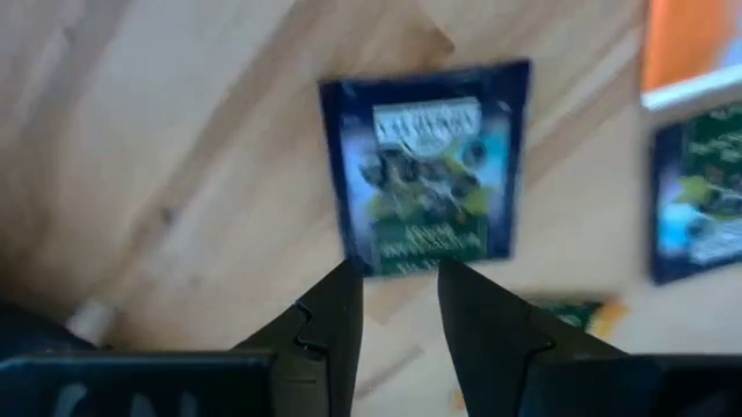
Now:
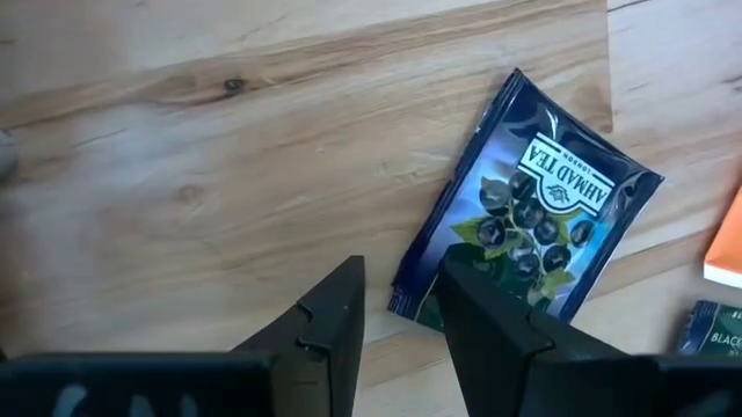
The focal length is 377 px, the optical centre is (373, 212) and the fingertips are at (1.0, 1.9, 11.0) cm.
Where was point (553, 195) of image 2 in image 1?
[423, 145]
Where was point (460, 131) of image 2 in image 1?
[314, 146]
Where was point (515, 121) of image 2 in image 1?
[349, 110]
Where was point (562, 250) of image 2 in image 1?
[464, 177]
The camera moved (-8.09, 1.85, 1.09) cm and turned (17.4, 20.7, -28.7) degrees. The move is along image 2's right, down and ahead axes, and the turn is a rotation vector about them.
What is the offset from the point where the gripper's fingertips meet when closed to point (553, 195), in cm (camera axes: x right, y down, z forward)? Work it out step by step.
Same point in image 1: (423, 145)
Lens distortion: small
Corrected for the turn = (423, 145) rotated by (-17.4, -20.7, 28.7) degrees = (287, 255)
Shift in x = 287 - 553 = -266 px
Pixels from centre = 287 - 373 = -86 px
Depth = (focal length * move right - pixels from centre * move ahead) / shift = (377 * (-8.09) - (-86) * 1.09) / (-266) = (-3049.93 - (-93.74)) / (-266) = -2956.19 / (-266) = 11.1 cm
Right of the camera = (x - centre x) * depth / focal length = (553 - 373) * 11.1 / 377 = 5.3 cm
Down from the camera = (y - centre y) * depth / focal length = (195 - 212) * 11.1 / 377 = -0.5 cm
From the fingertips = (right, down, depth) - fingertips = (5.3, -0.5, 11.1) - (1.0, 1.9, 11.0) = (4.3, -2.4, 0.1) cm
Between the fingers? no
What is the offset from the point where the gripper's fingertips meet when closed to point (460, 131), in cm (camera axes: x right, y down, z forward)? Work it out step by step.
Same point in image 1: (314, 146)
Lens distortion: small
Corrected for the turn = (314, 146) rotated by (-17.4, -20.7, 28.7) degrees = (183, 198)
Shift in x = 183 - 460 = -277 px
Pixels from centre = 183 - 373 = -190 px
Depth = (focal length * move right - pixels from centre * move ahead) / shift = (377 * (-8.09) - (-190) * 1.09) / (-277) = (-3049.93 - (-207.1)) / (-277) = -2842.83 / (-277) = 10.3 cm
Right of the camera = (x - centre x) * depth / focal length = (460 - 373) * 10.3 / 377 = 2.4 cm
Down from the camera = (y - centre y) * depth / focal length = (131 - 212) * 10.3 / 377 = -2.2 cm
From the fingertips = (right, down, depth) - fingertips = (2.4, -2.2, 10.3) - (1.0, 1.9, 11.0) = (1.4, -4.1, -0.7) cm
Between the fingers? no
